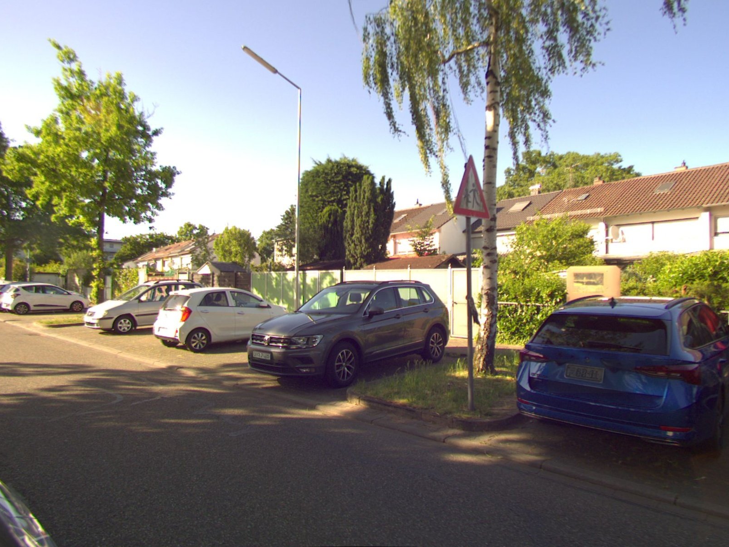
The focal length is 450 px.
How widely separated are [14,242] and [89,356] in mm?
29488

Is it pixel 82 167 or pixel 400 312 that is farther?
pixel 82 167

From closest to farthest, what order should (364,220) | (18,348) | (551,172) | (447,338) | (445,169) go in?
1. (445,169)
2. (447,338)
3. (18,348)
4. (364,220)
5. (551,172)

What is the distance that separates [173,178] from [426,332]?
48.5 ft

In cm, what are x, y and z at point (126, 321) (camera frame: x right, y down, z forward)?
(-755, 148, 1446)

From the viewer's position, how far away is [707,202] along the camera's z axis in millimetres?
22135

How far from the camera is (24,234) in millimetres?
29649

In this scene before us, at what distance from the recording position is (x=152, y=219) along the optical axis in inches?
684

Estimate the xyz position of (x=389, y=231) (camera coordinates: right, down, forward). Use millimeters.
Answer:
(884, -1436, 15929)

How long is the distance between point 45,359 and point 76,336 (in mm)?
5492

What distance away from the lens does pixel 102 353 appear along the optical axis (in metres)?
10.7

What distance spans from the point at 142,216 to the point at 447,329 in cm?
1546

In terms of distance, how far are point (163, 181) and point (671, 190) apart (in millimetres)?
26303

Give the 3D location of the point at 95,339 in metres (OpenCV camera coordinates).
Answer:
(-7.80, 1.86, 13.18)

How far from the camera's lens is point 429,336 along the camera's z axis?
892 cm

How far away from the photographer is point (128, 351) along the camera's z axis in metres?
11.1

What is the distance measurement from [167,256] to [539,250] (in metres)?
58.5

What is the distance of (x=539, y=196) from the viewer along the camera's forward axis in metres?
34.2

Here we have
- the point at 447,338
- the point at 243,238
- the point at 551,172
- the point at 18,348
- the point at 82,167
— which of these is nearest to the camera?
the point at 447,338

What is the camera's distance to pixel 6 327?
55.7ft

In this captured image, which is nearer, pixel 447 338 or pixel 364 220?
pixel 447 338

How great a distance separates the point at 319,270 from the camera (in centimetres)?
1727

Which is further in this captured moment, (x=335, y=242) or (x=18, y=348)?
(x=335, y=242)
